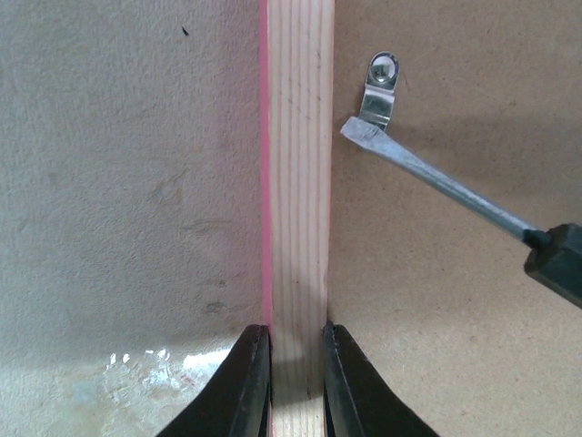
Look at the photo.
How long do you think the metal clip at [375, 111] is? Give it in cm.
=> 1.7 centimetres
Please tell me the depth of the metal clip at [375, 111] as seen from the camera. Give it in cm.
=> 8.8 centimetres
